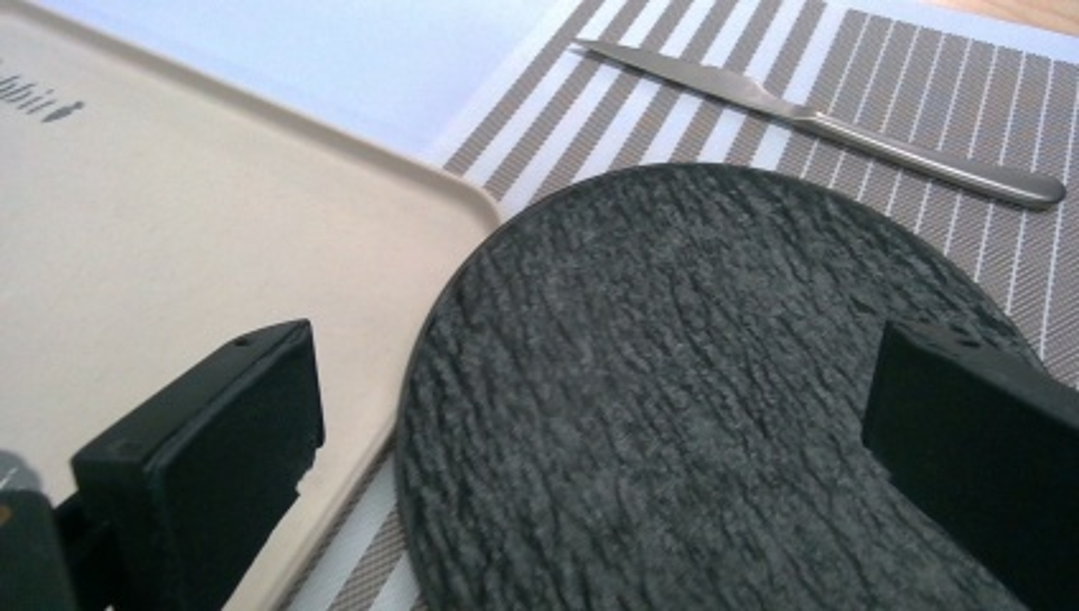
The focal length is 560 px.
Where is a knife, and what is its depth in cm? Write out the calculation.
Location: (813, 123)
Endpoints: (576, 41), (1060, 200)
Size in pixels = √((1060 - 576)² + (200 - 41)²) = 509 px
Actual size ≈ 23.1 cm
Depth = focal length · actual size / size in pixels = 560 · 23.1 / 509 = 25.4 cm
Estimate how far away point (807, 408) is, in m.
0.185
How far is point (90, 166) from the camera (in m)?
0.264
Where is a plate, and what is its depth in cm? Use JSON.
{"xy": [662, 370], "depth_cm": 19.3}
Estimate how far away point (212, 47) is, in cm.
30.7
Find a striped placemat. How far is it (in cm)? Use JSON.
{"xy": [917, 77], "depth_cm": 27.8}
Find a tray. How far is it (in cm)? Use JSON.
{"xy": [151, 230], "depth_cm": 24.4}
